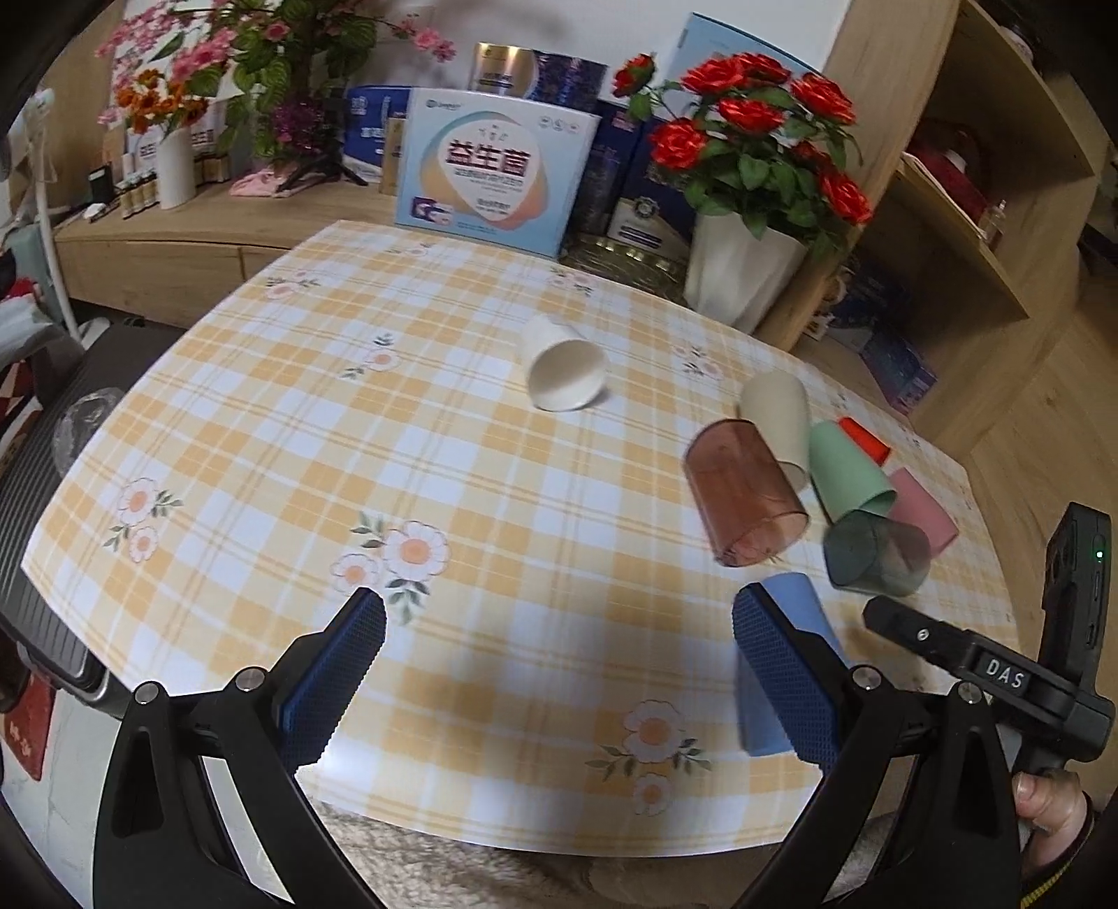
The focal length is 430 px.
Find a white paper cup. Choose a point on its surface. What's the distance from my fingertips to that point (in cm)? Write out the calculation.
Where the fingertips would meet: at (555, 577), depth ≈ 13.1 cm
White paper cup: at (564, 367), depth ≈ 32.9 cm
Ahead = object depth − fingertip depth = 32.9 − 13.1 = 19.8 cm
Right of the fingertips ≈ 0.7 cm
Down from the fingertips ≈ -11.0 cm
Distance = √(ahead² + right² + down²) = √(19.8² + 0.7² + (-11.0)²) = 22.7 cm
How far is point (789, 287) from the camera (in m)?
0.530
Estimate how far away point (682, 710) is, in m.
0.215
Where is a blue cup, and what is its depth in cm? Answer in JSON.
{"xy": [762, 736], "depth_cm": 19.6}
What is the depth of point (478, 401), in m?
0.328
